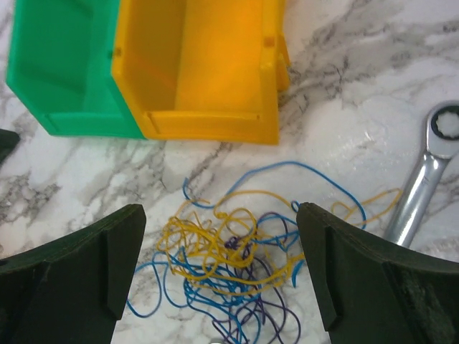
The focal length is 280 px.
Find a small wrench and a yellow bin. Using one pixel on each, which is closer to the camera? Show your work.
Small wrench: at (440, 147), depth ~ 19.6 cm
Yellow bin: at (199, 64), depth ~ 26.9 cm
Comparison: 19.6 < 26.9
Closer: small wrench
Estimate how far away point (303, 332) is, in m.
0.227
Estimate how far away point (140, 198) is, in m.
0.287
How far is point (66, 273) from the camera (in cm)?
7.9
